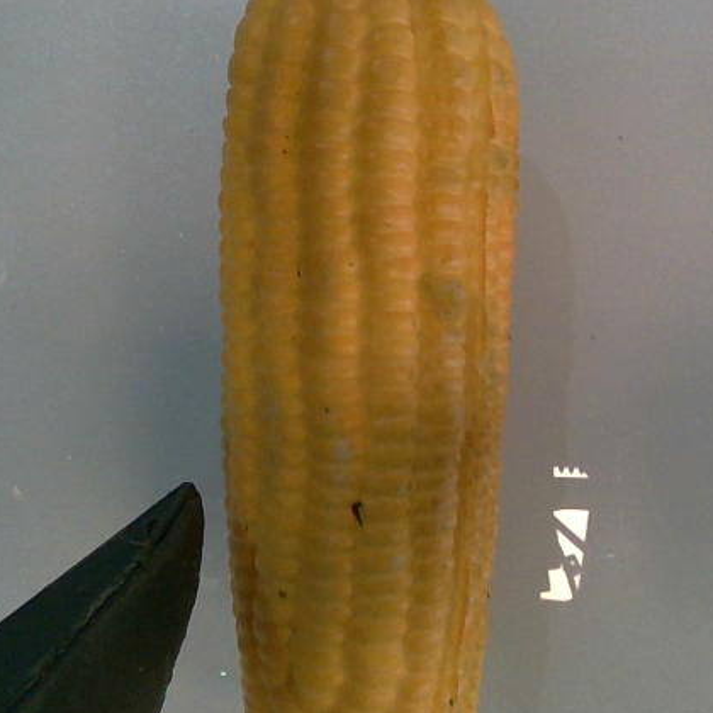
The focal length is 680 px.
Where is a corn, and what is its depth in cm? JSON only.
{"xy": [365, 370], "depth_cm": 9.7}
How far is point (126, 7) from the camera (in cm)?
15.3
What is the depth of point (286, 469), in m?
0.10
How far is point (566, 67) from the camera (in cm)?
14.7
